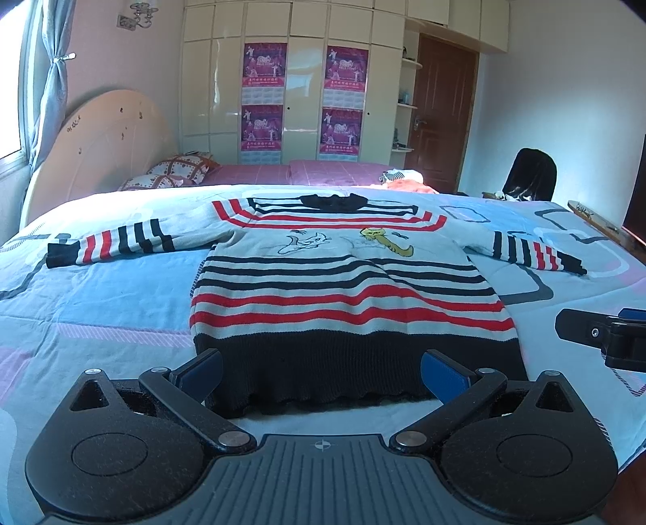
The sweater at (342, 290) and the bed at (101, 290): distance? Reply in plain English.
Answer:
Roughly 35.1 centimeters in a straight line.
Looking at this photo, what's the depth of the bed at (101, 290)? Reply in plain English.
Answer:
About 35.6 centimeters from the camera.
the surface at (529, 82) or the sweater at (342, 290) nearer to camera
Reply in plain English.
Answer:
Pretty sure it's the sweater at (342, 290).
